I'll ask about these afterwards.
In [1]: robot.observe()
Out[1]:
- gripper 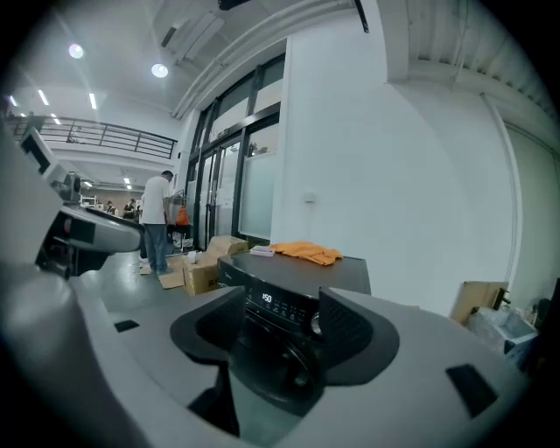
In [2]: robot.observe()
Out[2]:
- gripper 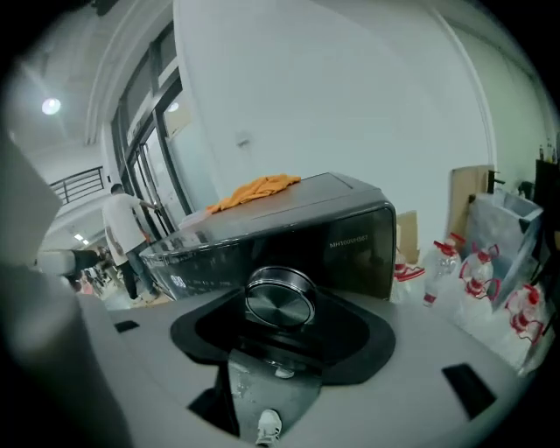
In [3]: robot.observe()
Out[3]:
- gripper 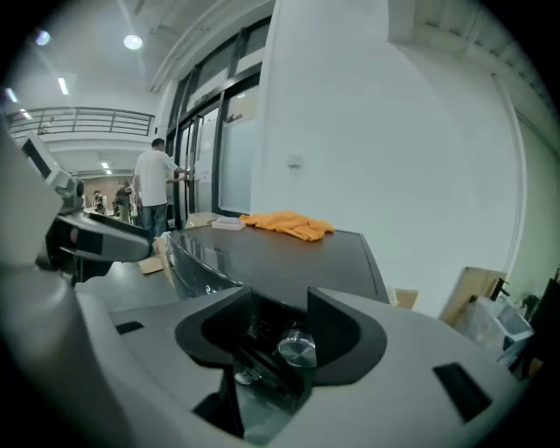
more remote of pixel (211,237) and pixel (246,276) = pixel (211,237)
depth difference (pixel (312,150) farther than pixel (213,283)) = 2 feet
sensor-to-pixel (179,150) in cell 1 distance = 11 feet
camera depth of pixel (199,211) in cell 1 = 10 feet
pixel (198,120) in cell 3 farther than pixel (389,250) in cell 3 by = 4 feet
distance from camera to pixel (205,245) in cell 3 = 1 foot
